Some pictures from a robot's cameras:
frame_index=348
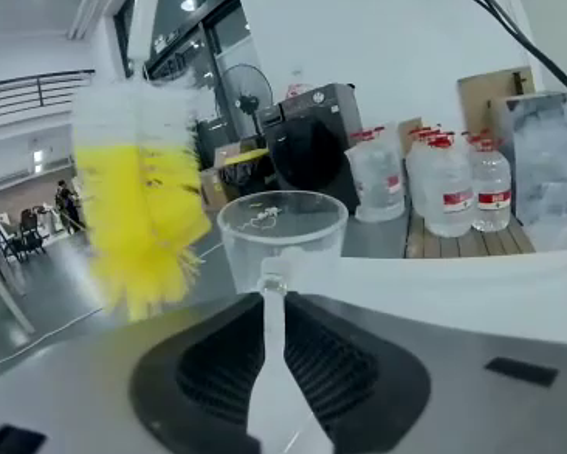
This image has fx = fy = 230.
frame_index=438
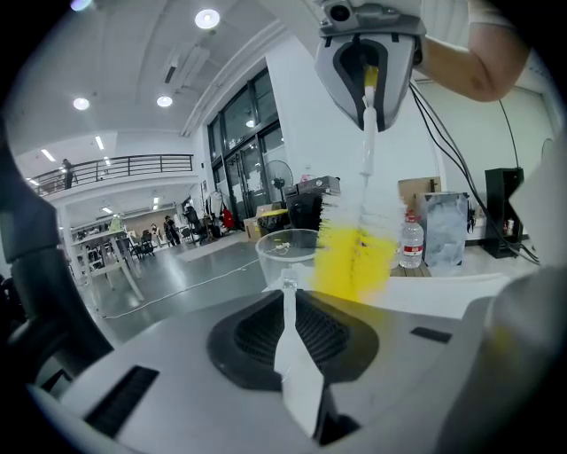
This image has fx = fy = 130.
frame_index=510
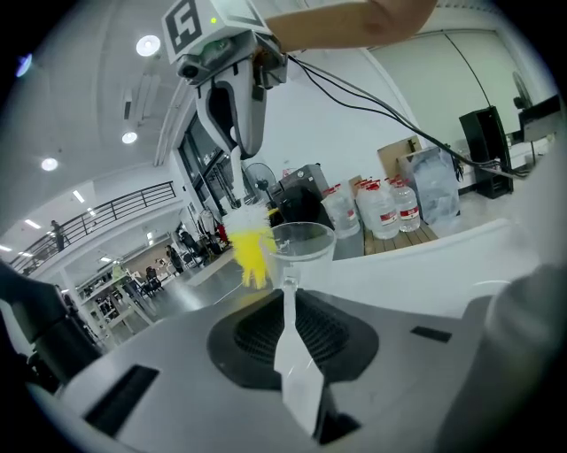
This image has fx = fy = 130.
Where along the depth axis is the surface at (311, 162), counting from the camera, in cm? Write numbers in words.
two hundred one centimetres
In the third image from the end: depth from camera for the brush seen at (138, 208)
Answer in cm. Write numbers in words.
eight centimetres
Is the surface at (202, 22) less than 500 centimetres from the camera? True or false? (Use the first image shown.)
true
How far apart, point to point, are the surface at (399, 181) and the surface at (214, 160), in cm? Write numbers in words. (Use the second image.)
five hundred forty-two centimetres
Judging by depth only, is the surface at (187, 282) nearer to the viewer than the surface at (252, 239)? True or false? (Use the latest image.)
false
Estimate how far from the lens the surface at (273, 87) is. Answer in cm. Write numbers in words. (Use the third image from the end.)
two hundred thirteen centimetres
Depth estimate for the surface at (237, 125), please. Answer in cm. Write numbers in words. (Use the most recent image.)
twelve centimetres
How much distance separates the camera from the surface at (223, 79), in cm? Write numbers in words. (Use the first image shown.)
two hundred sixty-six centimetres
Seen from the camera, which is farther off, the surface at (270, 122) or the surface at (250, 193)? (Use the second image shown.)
the surface at (250, 193)
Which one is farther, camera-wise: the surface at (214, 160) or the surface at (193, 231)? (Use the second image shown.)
the surface at (214, 160)
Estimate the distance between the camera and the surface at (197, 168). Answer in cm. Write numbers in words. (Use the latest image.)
three hundred eighty-six centimetres
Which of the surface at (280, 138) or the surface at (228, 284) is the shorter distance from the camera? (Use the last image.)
the surface at (228, 284)
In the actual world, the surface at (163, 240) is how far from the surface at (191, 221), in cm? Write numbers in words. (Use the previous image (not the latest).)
three hundred sixteen centimetres
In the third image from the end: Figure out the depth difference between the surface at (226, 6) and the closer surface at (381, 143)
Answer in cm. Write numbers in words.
ninety centimetres
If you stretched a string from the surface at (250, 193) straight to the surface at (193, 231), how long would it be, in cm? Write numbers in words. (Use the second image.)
two hundred six centimetres
